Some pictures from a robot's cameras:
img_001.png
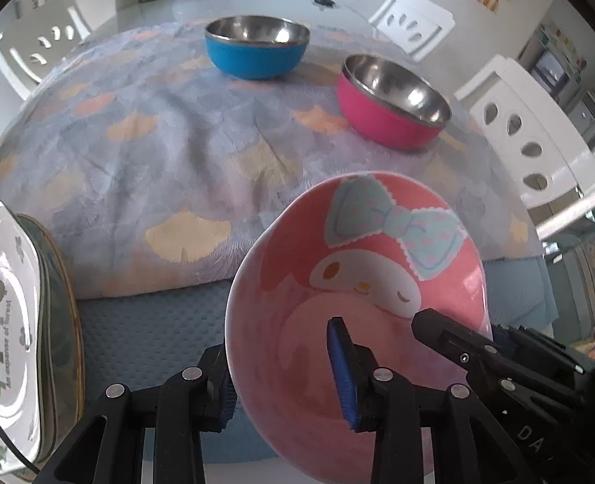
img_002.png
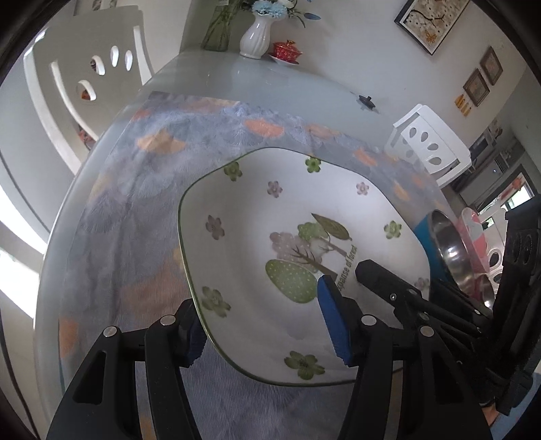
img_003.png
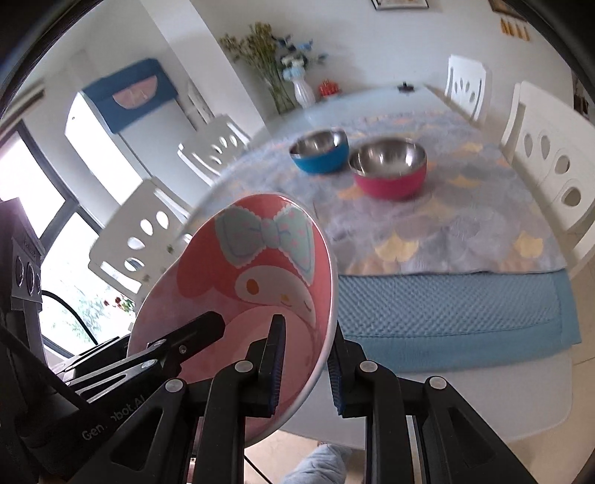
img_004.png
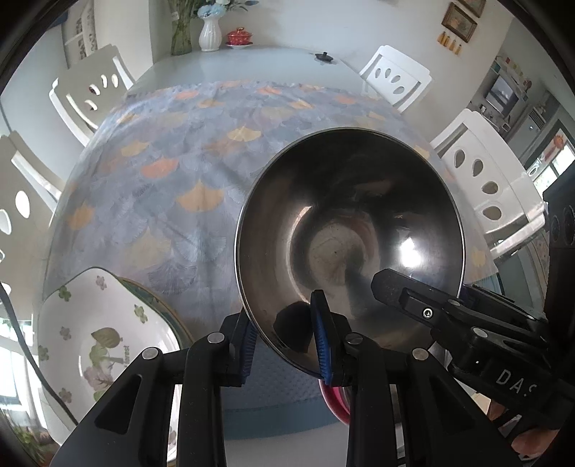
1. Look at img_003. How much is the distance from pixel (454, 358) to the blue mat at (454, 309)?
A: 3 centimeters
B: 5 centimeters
B
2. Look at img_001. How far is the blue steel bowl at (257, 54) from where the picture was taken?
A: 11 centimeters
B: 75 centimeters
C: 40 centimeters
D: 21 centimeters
D
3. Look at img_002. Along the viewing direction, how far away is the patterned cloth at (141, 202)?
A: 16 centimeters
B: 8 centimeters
A
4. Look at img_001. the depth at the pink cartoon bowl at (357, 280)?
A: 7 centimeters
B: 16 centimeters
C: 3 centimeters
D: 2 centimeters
B
